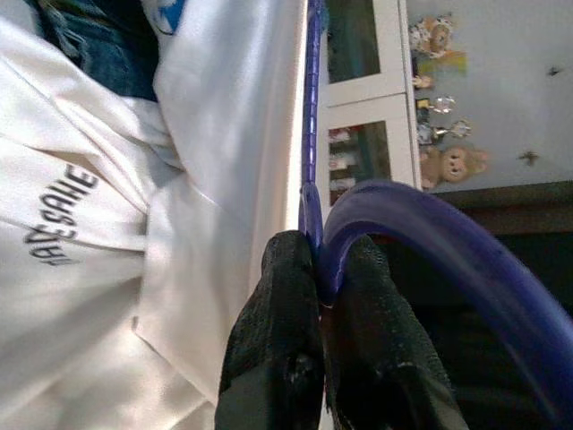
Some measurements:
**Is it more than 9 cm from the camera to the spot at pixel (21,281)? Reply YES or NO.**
YES.

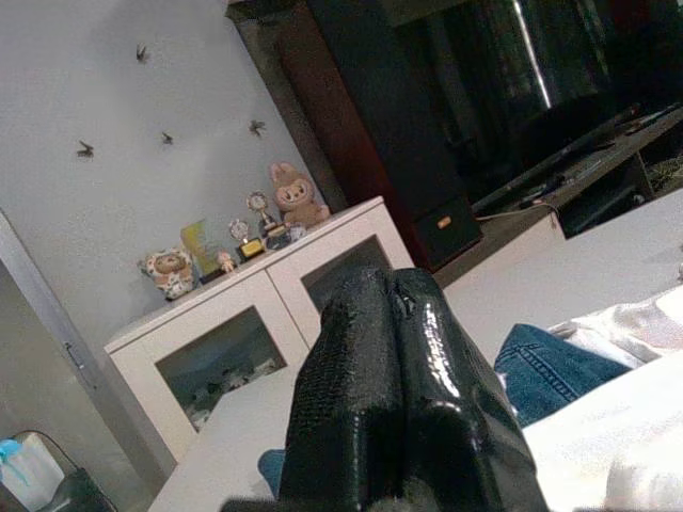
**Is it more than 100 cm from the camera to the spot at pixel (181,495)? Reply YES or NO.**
NO.

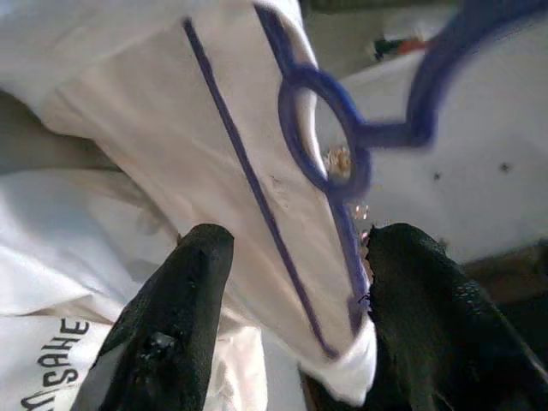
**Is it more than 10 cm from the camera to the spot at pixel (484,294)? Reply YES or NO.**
NO.

